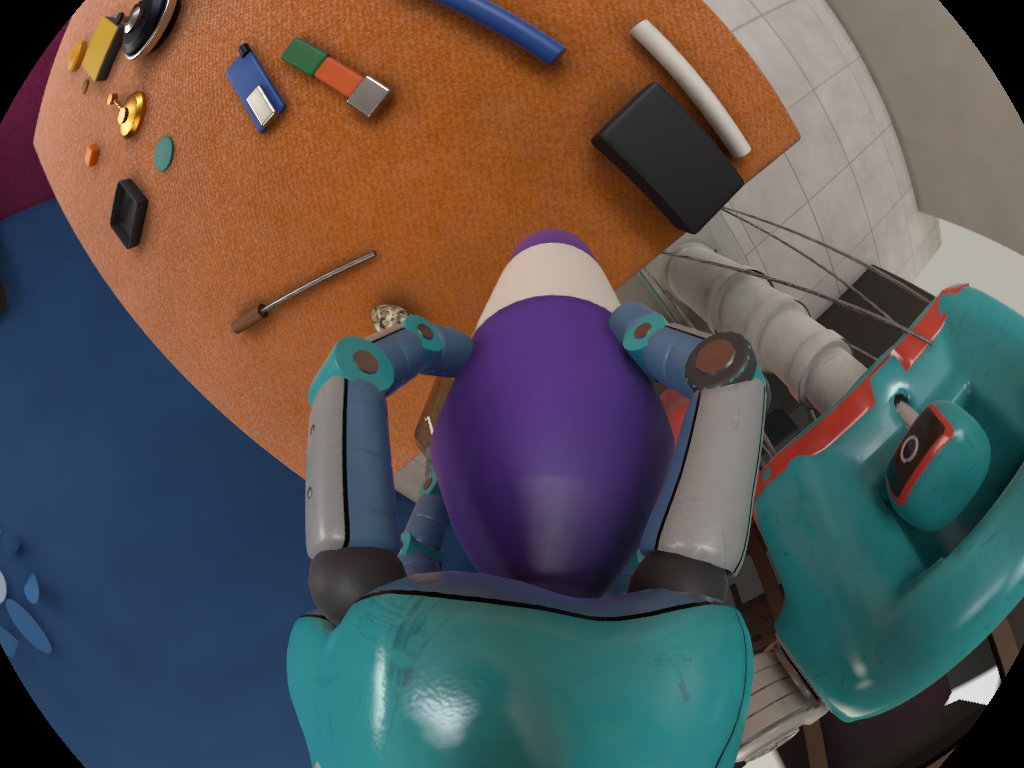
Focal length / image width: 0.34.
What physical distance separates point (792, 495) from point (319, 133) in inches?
24.50

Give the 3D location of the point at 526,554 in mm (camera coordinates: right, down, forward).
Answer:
(3, 33, 61)

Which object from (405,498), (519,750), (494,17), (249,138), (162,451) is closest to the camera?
(519,750)

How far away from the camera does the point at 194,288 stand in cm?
37.9

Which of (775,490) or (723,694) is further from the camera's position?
(775,490)

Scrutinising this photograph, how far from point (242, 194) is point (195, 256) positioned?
0.150m

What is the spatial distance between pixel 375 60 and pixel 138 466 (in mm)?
1490

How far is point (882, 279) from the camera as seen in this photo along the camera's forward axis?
0.830 meters

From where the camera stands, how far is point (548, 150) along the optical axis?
300 millimetres

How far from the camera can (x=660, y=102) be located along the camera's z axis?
0.224m

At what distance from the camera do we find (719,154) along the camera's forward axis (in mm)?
243

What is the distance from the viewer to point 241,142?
27.1 centimetres

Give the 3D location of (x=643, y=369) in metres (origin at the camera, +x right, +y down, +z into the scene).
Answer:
(0.035, -0.004, 0.089)

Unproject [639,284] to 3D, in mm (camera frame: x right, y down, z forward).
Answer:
(385, -301, 968)

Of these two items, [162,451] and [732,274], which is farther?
[162,451]

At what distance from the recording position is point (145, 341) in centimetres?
93.7

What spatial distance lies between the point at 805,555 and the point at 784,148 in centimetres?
44.5

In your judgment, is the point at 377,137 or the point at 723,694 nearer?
the point at 723,694

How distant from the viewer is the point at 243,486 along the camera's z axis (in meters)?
1.076

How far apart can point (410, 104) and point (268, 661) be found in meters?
1.536

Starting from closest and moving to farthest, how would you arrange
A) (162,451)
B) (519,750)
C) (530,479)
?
(519,750)
(530,479)
(162,451)

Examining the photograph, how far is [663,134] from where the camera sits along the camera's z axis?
0.792ft

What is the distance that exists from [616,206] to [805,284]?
1308mm
